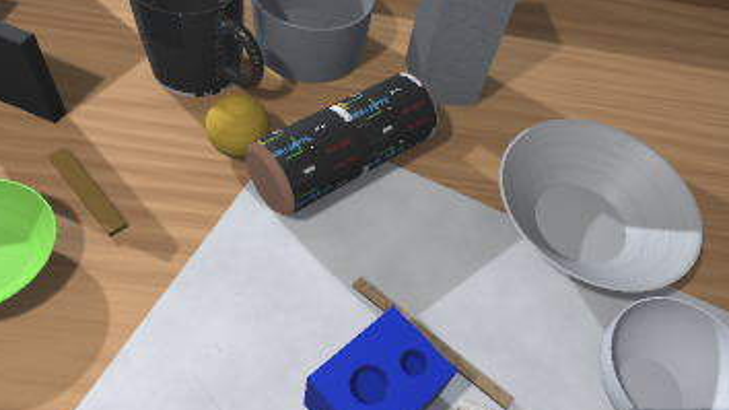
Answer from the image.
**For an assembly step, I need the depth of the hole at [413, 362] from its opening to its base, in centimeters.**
1 cm

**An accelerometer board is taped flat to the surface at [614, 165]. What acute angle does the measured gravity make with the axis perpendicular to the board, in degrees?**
42 deg

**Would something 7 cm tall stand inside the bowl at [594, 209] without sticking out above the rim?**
no

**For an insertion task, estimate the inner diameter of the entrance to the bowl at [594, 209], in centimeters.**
14 cm

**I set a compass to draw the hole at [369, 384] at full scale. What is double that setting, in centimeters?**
2 cm

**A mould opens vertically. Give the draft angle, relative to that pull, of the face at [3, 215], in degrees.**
54 deg

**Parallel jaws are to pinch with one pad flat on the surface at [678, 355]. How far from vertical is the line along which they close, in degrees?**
41 deg

